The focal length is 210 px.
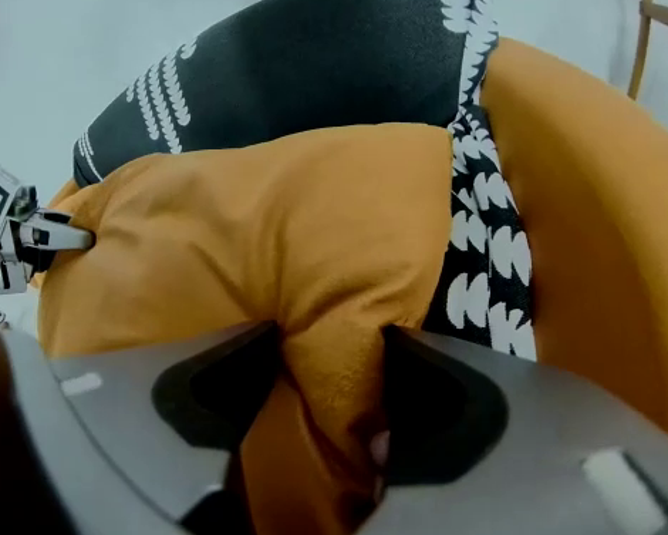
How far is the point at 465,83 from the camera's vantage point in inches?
7.37

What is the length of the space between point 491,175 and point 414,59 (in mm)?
189

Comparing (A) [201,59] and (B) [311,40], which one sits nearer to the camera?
(B) [311,40]

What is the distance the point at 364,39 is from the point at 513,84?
0.660 feet

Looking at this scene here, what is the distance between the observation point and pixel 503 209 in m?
0.164

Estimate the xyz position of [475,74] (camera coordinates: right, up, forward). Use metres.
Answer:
(0.180, 0.228, 0.169)

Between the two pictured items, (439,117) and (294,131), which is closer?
(439,117)

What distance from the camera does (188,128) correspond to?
341 mm

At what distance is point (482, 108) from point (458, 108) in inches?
1.84

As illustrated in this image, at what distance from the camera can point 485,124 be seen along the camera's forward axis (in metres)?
0.181

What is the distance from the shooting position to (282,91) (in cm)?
26.2

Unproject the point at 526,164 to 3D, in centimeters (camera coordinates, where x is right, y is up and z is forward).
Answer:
(16.9, 8.1, 13.4)

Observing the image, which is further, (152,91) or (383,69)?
(152,91)

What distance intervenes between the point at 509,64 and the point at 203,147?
0.527 meters

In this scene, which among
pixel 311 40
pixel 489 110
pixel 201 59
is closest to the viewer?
pixel 489 110

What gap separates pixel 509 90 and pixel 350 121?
217 millimetres

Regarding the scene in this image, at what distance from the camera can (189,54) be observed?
0.749 feet

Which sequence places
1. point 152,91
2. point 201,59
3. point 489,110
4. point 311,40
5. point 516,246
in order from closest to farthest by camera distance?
1. point 516,246
2. point 489,110
3. point 311,40
4. point 201,59
5. point 152,91

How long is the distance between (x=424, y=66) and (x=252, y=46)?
267 millimetres

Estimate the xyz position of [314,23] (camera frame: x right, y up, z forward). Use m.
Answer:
(-0.027, 0.332, 0.180)

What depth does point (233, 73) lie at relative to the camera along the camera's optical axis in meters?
0.249

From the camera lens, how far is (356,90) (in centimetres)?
24.0

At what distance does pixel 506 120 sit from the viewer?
0.147 metres
